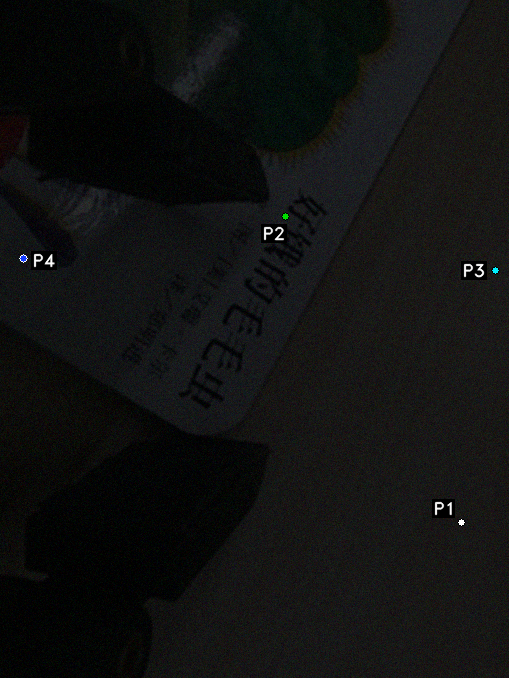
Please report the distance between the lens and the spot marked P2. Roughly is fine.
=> 13 centimetres
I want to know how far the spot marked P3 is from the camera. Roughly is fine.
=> 14 centimetres
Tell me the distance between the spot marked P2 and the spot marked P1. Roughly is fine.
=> 8 centimetres
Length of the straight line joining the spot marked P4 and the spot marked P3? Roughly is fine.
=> 12 centimetres
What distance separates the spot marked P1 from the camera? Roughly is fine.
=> 13 centimetres
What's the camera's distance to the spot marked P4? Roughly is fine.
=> 11 centimetres
